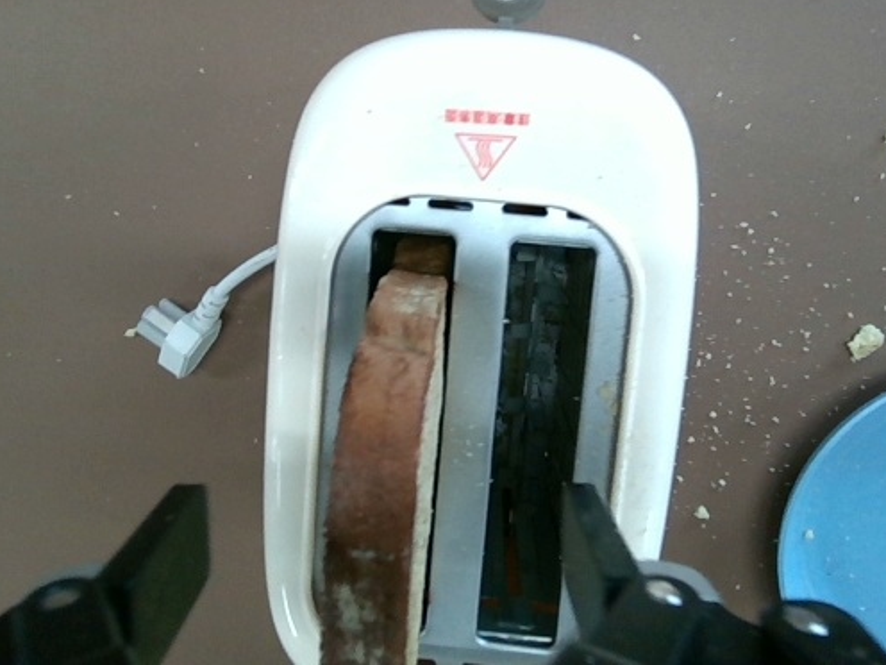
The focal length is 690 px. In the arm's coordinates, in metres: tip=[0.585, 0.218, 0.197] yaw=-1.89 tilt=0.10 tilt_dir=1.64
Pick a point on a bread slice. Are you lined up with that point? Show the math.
Bread slice: pixel (377, 522)
Going straight down, the gripper lands at: (386, 505)
Offset right in the image ≈ 0.003 m
Offset up in the image ≈ 0.011 m (measured parallel to the ground, though from here the point appears below the landing spot)
Image right, in the arm's axes = (cos(yaw), sin(yaw)) = (cos(-1.89), sin(-1.89)) = (-0.314, -0.949)
Image up, in the arm's axes = (-sin(yaw), cos(yaw)) = (0.949, -0.314)
Move = offset right × image right + offset up × image up = 0.003 × (-0.314, -0.949) + 0.011 × (0.949, -0.314) = (0.009, -0.006) m
Goal = tip + move = (0.585, 0.218) + (0.009, -0.006) = (0.594, 0.212) m
Distance to move = √(0.009² + (-0.006)²) = 0.011 m
Lined up (within 0.02 m)? 0.011 < 0.02, so yes
